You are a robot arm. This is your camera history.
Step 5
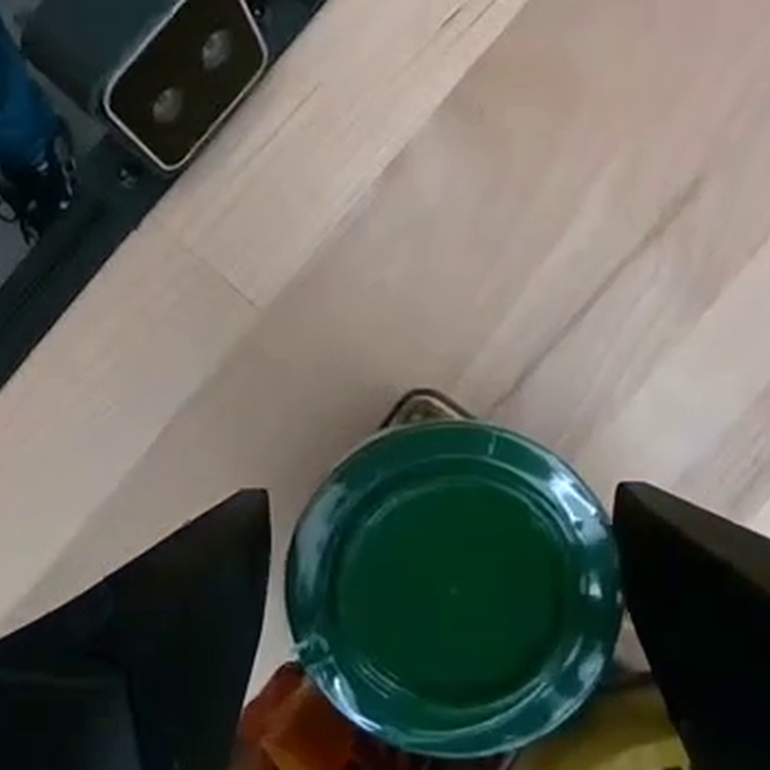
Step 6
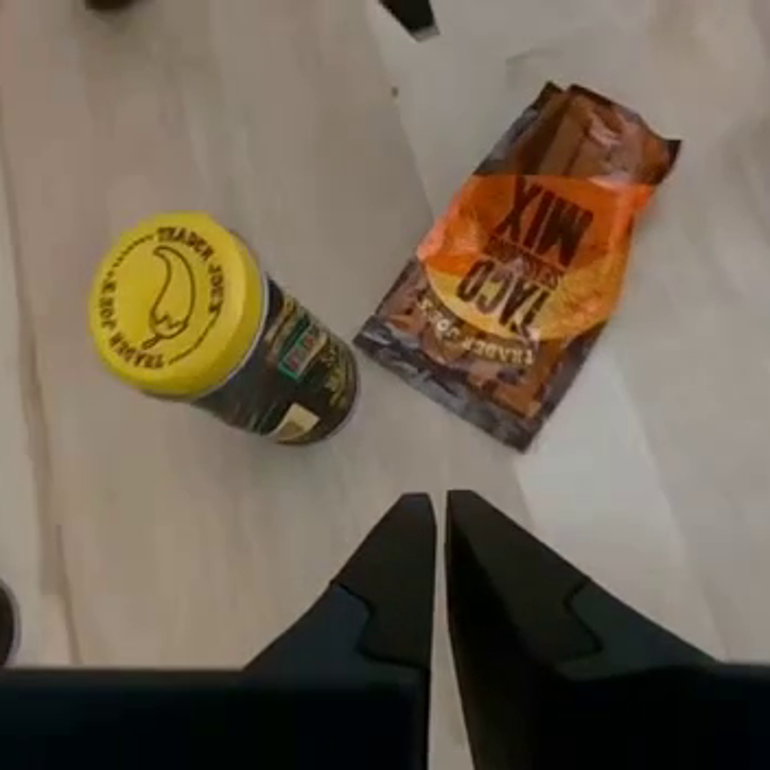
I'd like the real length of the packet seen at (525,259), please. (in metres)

0.120m

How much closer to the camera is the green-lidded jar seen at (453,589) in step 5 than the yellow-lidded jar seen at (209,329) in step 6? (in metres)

0.085m

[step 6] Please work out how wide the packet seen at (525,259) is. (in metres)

0.075m

